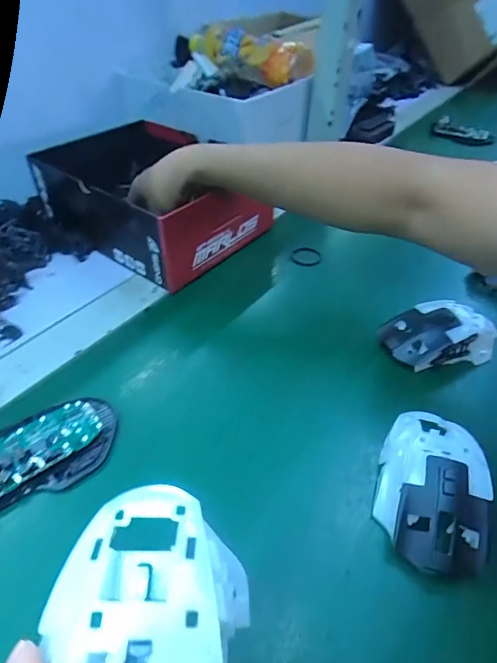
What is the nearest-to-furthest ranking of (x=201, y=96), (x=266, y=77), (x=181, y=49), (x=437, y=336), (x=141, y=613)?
(x=141, y=613) → (x=437, y=336) → (x=201, y=96) → (x=266, y=77) → (x=181, y=49)

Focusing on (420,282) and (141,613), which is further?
(420,282)

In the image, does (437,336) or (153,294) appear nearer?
(437,336)

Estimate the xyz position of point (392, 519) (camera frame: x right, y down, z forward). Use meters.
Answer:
(0.093, 0.122, 0.270)

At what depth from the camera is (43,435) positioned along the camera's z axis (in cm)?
31.4

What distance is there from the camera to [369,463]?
0.41 m

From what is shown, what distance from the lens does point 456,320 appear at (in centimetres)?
36.5

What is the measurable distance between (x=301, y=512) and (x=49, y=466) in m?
0.22

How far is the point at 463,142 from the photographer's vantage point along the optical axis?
0.78 meters

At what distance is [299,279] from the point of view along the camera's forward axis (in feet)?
1.58

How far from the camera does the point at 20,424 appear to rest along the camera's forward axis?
32.8 centimetres

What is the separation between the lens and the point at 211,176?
402 mm

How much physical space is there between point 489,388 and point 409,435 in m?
0.16

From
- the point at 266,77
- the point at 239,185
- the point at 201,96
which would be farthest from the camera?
the point at 266,77

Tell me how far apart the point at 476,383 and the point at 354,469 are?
0.480 ft

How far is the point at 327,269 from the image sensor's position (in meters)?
0.49

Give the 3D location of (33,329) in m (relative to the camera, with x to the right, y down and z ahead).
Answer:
(-0.210, -0.002, 0.410)

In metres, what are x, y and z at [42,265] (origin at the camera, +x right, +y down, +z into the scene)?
(-0.239, -0.077, 0.484)

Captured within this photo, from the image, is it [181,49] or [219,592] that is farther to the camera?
[181,49]

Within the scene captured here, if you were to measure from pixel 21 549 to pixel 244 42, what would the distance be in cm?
70.1

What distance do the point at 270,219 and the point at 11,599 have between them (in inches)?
17.34

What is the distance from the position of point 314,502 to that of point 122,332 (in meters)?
0.25

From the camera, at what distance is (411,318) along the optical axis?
0.38 m
